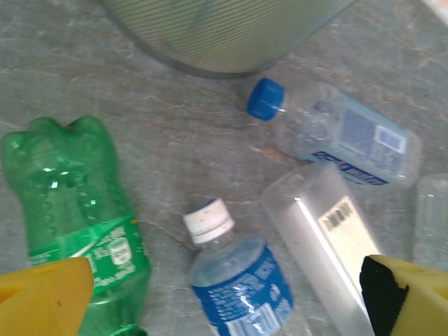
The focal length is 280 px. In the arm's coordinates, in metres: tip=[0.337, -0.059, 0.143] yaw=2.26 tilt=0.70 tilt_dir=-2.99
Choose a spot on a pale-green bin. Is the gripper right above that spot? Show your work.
Pale-green bin: pixel (224, 35)
Going straight down, the gripper lands at: (160, 235)
Gap right in the picture ≈ 0.028 m
Gap up in the picture ≈ 0.131 m
Picture right, in the arm's axes = (cos(yaw), sin(yaw)) = (cos(2.26), sin(2.26)) = (-0.636, 0.772)
Picture up, in the arm's axes = (-sin(yaw), cos(yaw)) = (-0.772, -0.636)
Move = gap right × picture right + gap up × picture up = 0.028 × (-0.636, 0.772) + 0.131 × (-0.772, -0.636) = (-0.119, -0.062) m
New position = tip + move = (0.337, -0.059) + (-0.119, -0.062) = (0.218, -0.121) m
Length of the move = √((-0.119)² + (-0.062)²) = 0.134 m
Lined up (within 0.02 m)? 0.134 ≥ 0.02, so no
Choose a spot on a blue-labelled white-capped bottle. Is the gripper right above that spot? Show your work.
Blue-labelled white-capped bottle: pixel (241, 288)
Going straight down, the gripper lands at: (160, 235)
Gap right in the picture ≈ 0.040 m
Gap up in the picture ≈ -0.029 m
Picture right, in the arm's axes = (cos(yaw), sin(yaw)) = (cos(2.26), sin(2.26)) = (-0.636, 0.772)
Picture up, in the arm's axes = (-sin(yaw), cos(yaw)) = (-0.772, -0.636)
Move = gap right × picture right + gap up × picture up = 0.040 × (-0.636, 0.772) + (-0.029) × (-0.772, -0.636) = (-0.003, 0.049) m
New position = tip + move = (0.337, -0.059) + (-0.003, 0.049) = (0.334, -0.010) m
Length of the move = √((-0.003)² + 0.049²) = 0.049 m
Lined up (within 0.02 m)? 0.049 ≥ 0.02, so no
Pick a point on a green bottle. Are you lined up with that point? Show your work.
Green bottle: pixel (70, 202)
Going straight down, the gripper lands at: (160, 235)
Gap right in the picture ≈ -0.057 m
Gap up in the picture ≈ 0.024 m
Picture right, in the arm's axes = (cos(yaw), sin(yaw)) = (cos(2.26), sin(2.26)) = (-0.636, 0.772)
Picture up, in the arm's axes = (-sin(yaw), cos(yaw)) = (-0.772, -0.636)
Move = gap right × picture right + gap up × picture up = -0.057 × (-0.636, 0.772) + 0.024 × (-0.772, -0.636) = (0.018, -0.059) m
New position = tip + move = (0.337, -0.059) + (0.018, -0.059) = (0.355, -0.118) m
Length of the move = √(0.018² + (-0.059)²) = 0.062 m
Lined up (within 0.02 m)? 0.062 ≥ 0.02, so no
